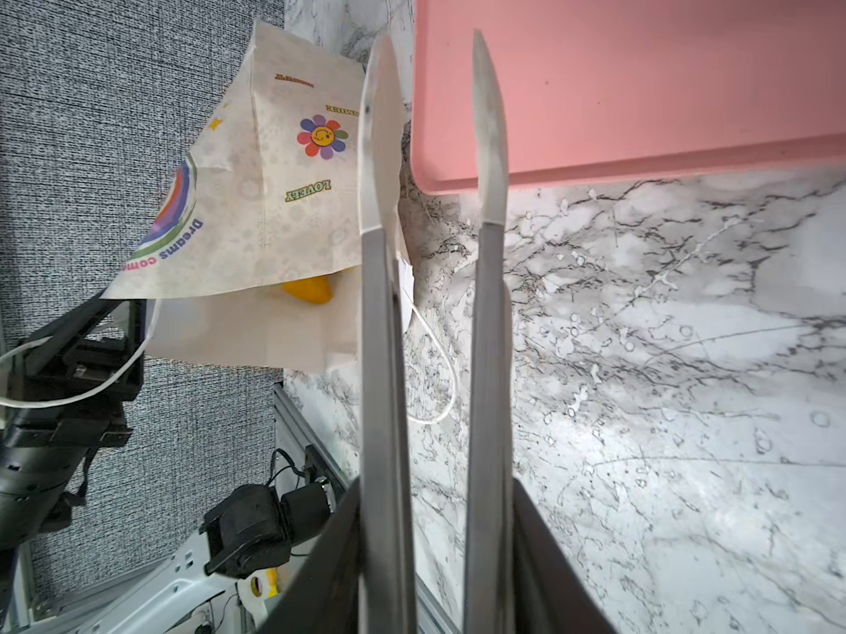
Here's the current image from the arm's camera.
Question: To center the gripper on the pink tray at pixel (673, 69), go left or right?
[A] left
[B] right
Answer: B

Question: Question for the scene: gripper goes 20 cm ahead in its facing direction — is the pink tray still beyond it?
[A] Yes
[B] No
Answer: B

Question: How big a vertical shift, in the tool frame, aims the gripper at the pink tray?
[A] 9.4 cm down
[B] 9.4 cm up
Answer: B

